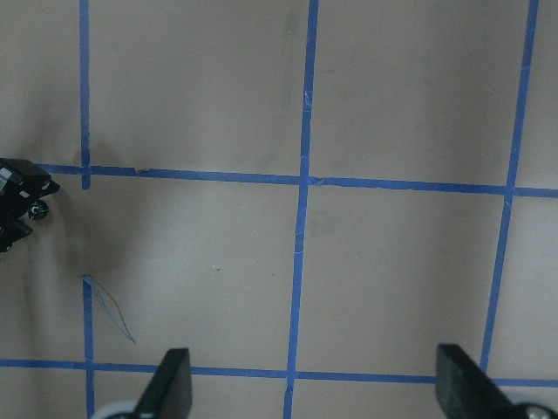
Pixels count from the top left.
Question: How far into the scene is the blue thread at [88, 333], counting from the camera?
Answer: 48.8 cm.

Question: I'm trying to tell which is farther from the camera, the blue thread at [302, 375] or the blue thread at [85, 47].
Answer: The blue thread at [302, 375].

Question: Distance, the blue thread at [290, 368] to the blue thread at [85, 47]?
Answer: 43.6 cm.

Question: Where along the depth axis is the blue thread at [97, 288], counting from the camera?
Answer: 47.9 cm.

